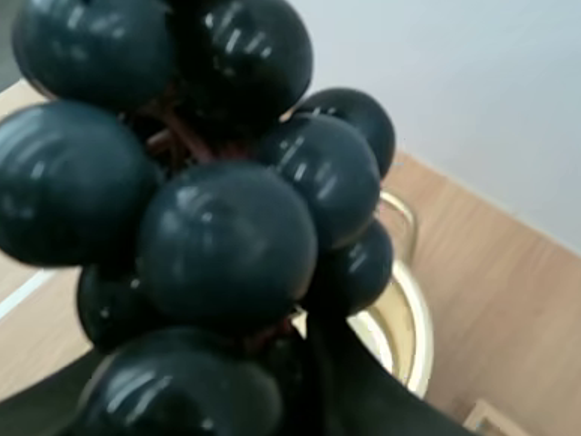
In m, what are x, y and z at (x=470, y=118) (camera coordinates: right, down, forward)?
(0.135, -0.075, 0.425)

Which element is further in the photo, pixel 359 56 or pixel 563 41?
pixel 359 56

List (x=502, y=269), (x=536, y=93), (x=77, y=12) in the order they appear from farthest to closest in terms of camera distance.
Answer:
(x=502, y=269), (x=536, y=93), (x=77, y=12)

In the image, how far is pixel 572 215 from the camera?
421 millimetres

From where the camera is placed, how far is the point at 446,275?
44.8 cm

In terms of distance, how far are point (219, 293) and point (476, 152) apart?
16.01 inches

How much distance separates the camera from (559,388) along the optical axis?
0.39 metres

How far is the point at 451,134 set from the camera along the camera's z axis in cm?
45.6

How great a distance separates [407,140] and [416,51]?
0.346ft

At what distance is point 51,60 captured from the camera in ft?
0.27

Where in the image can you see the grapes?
[180,193]

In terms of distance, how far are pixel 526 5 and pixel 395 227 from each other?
0.21m

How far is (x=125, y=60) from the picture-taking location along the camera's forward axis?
8.3 centimetres

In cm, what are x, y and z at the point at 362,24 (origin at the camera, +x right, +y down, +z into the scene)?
(5.5, -14.9, 43.5)

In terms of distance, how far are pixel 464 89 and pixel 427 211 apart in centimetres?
11.4

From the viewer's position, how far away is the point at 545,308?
1.395ft

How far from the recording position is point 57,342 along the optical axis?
1.478ft

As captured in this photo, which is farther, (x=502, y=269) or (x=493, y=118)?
(x=502, y=269)
